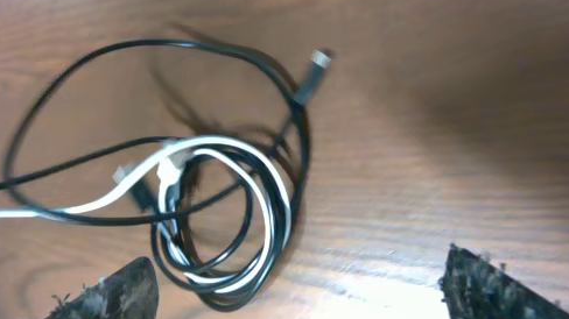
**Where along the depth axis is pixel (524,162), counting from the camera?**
17 centimeters

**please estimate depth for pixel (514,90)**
17 centimeters

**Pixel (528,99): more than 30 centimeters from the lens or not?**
no

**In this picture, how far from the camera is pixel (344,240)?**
21 centimeters

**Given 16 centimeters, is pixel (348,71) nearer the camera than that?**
no

